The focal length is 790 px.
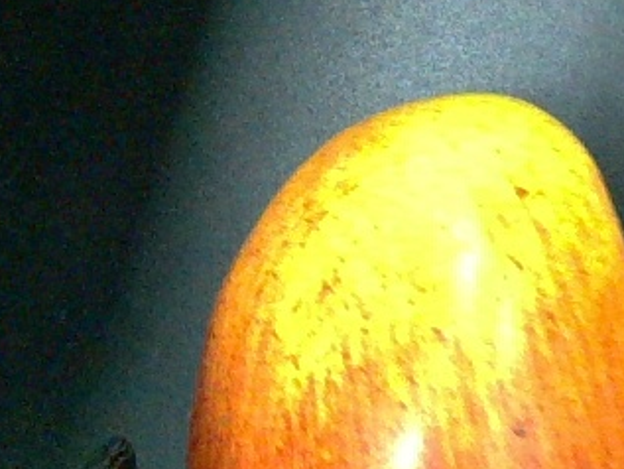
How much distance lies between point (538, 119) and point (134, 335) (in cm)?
8.1

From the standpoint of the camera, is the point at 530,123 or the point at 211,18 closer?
the point at 530,123

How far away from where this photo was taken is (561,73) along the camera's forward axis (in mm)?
114

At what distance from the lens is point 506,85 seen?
11.7 centimetres

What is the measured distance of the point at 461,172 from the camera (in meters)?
0.078

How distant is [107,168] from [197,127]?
18mm

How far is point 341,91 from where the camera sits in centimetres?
12.5

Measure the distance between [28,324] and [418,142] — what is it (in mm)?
90

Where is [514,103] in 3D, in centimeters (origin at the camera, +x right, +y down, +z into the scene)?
(2.4, -1.5, 9.2)

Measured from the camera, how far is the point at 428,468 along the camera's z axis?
68mm

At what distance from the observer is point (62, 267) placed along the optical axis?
0.141m

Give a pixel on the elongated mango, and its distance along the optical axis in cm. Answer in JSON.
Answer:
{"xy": [455, 404], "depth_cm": 6.9}

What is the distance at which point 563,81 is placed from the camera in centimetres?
11.4

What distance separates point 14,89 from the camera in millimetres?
143

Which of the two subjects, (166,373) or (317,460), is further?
(166,373)

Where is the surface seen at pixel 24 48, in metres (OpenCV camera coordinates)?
(-0.049, -0.031, 0.142)

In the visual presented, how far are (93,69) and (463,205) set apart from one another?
0.278ft
